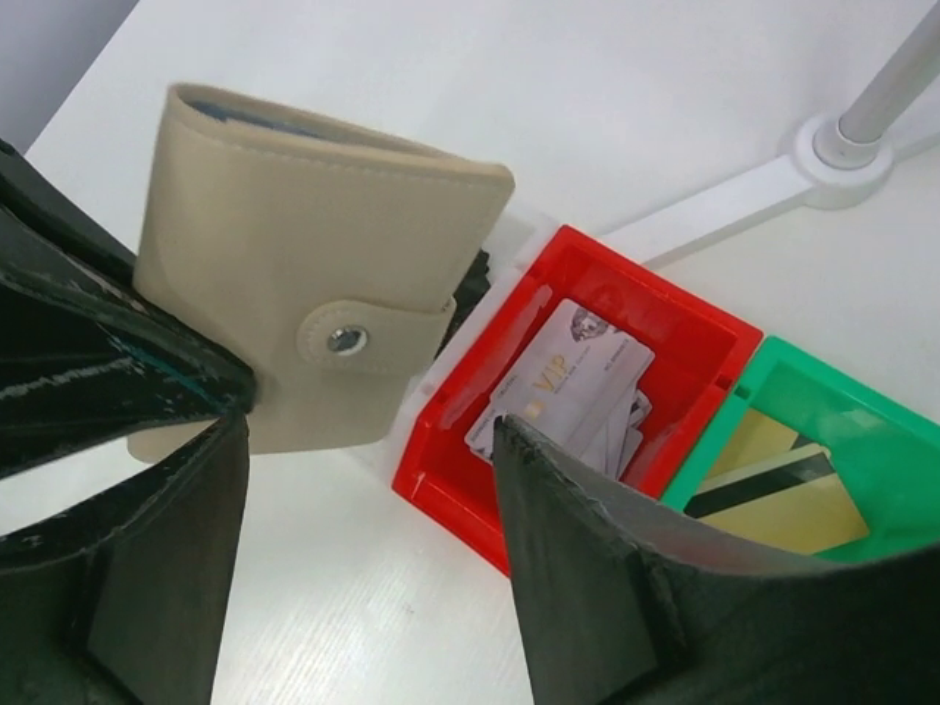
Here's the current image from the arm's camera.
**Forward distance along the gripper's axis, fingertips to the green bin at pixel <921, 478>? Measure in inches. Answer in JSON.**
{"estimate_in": 2.6}

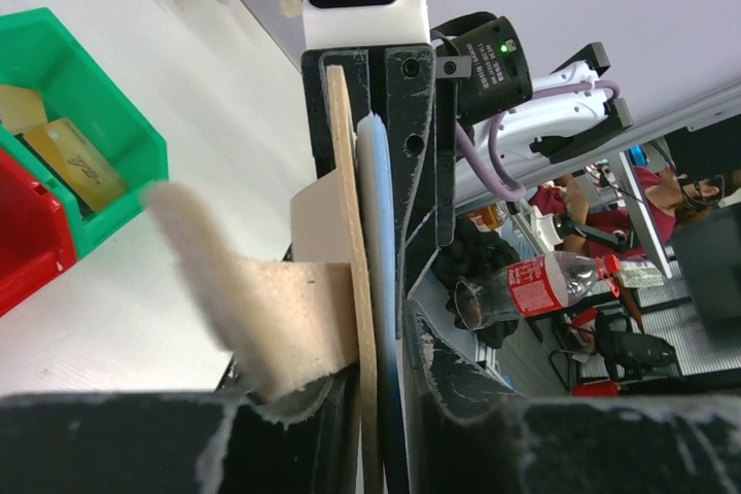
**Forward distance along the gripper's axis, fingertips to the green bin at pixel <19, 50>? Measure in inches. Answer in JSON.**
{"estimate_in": 11.6}

